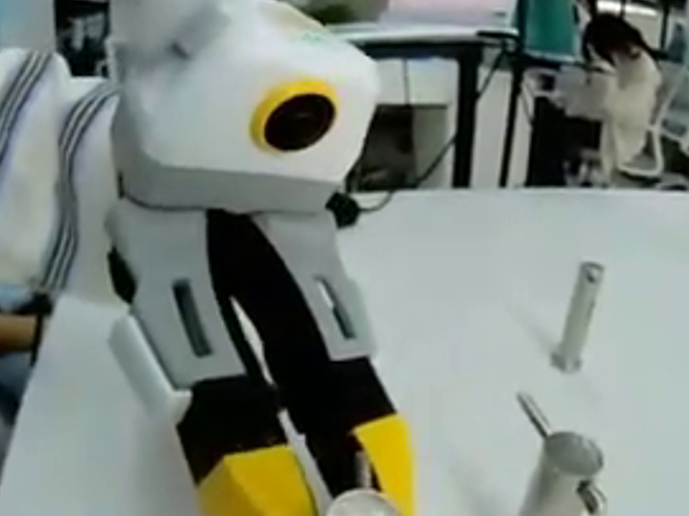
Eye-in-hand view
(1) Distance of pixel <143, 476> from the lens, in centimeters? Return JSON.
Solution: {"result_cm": 20.7}
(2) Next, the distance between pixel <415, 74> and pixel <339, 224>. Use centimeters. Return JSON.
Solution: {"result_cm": 160.6}
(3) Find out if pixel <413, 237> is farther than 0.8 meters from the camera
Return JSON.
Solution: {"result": false}
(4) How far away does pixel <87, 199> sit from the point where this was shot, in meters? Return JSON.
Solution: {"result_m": 0.203}
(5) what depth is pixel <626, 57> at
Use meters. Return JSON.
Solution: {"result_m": 1.900}
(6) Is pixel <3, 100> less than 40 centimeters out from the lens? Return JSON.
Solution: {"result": true}
